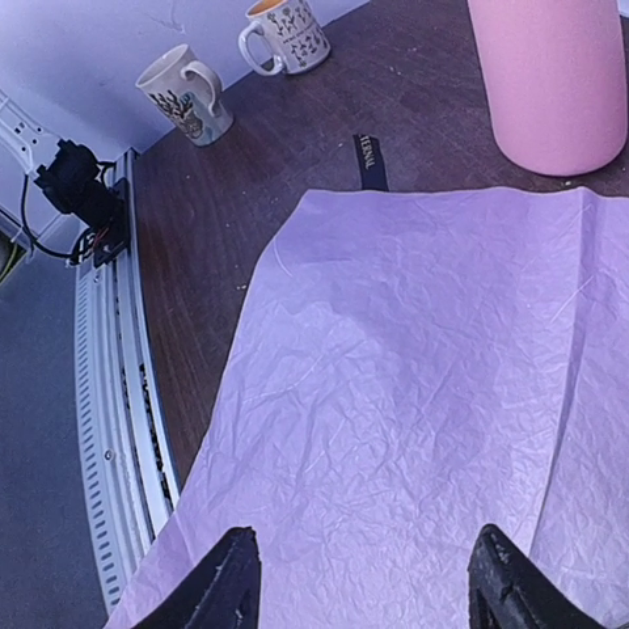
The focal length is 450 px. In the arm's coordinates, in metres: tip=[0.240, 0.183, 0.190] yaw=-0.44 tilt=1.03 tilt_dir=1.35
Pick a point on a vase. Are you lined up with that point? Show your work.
Vase: pixel (551, 53)
Spot straight below the gripper: (467, 557)
Error right in the image ~ 0.118 m
Error up in the image ~ 0.263 m
Image right, in the arm's axes = (cos(yaw), sin(yaw)) = (cos(-0.44), sin(-0.44)) = (0.905, -0.426)
Image up, in the arm's axes = (-sin(yaw), cos(yaw)) = (0.426, 0.905)
Move = error right * image right + error up * image up = 0.118 * (0.905, -0.426) + 0.263 * (0.426, 0.905) = (0.219, 0.188) m
New position = tip + move = (0.240, 0.183) + (0.219, 0.188) = (0.459, 0.371) m
Length of the move = sqrt(0.219**2 + 0.188**2) = 0.289 m
Lined up (within 0.02 m)? 0.289 >= 0.02, so no
